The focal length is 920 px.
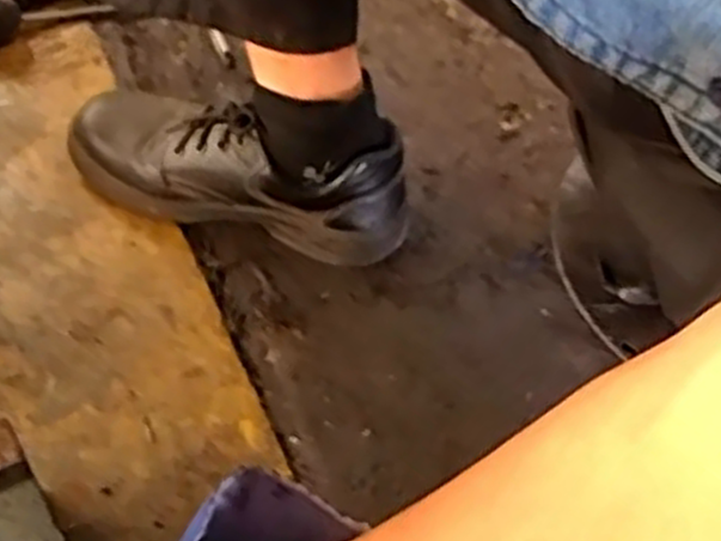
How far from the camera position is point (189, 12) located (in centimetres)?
62.2

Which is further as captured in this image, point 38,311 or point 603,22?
point 38,311

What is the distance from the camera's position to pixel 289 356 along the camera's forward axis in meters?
0.659

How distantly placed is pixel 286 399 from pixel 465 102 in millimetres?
356

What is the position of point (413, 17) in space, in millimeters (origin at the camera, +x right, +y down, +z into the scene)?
(50, -251, 929)

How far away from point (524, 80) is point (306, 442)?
433 millimetres

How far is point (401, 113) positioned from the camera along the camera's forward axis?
0.833 m

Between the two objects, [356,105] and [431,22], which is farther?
[431,22]

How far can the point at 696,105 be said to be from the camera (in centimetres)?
21.1

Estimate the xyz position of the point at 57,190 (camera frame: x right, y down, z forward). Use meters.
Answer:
(-0.244, -0.064, 0.726)

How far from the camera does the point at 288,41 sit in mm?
596

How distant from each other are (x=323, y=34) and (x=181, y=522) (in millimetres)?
329

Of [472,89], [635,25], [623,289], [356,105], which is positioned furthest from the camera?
[472,89]

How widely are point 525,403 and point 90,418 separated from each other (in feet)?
0.983

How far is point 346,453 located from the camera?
614 millimetres

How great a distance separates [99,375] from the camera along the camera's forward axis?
24.91 inches

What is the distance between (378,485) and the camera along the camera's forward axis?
1.962ft

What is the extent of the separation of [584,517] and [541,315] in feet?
1.583

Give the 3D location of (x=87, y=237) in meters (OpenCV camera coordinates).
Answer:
(-0.212, -0.025, 0.701)

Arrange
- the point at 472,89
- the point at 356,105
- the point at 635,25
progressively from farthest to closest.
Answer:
1. the point at 472,89
2. the point at 356,105
3. the point at 635,25

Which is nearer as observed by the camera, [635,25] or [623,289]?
[635,25]

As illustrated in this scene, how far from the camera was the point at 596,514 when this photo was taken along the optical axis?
0.223 meters

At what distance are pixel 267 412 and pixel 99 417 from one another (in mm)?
114
